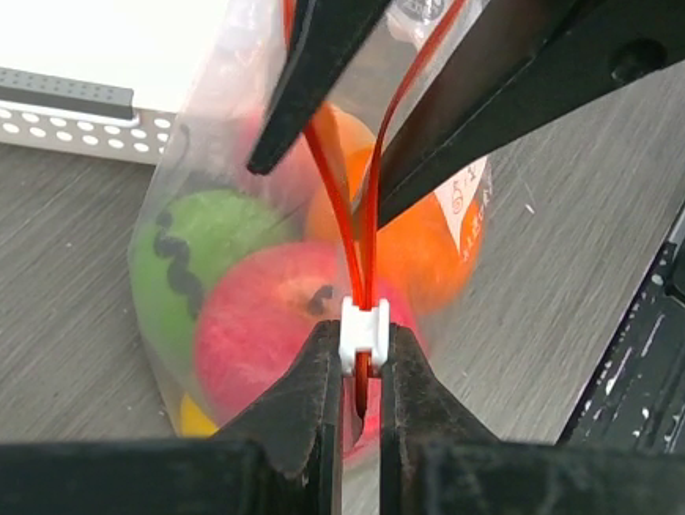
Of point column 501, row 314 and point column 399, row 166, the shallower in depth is point column 399, row 166.
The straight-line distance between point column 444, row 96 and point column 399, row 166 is 0.7 inches.
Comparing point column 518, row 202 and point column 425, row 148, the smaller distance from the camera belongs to point column 425, row 148.
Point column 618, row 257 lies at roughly 17.4 inches from the camera.
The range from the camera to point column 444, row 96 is 5.3 inches.
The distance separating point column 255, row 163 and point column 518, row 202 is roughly 13.2 inches.
